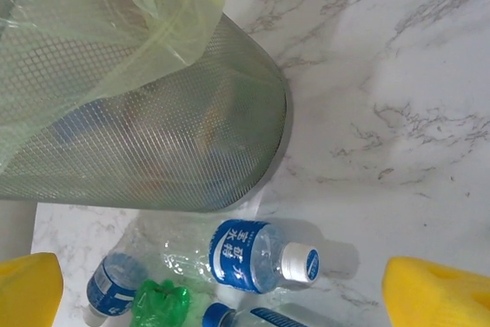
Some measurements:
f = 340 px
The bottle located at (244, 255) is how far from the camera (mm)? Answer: Approx. 289 mm.
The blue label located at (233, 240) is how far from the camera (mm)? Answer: Approx. 304 mm.
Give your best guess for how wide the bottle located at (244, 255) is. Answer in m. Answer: Approx. 0.057 m.
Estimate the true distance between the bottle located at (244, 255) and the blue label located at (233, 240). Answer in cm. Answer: Approx. 1.9 cm.
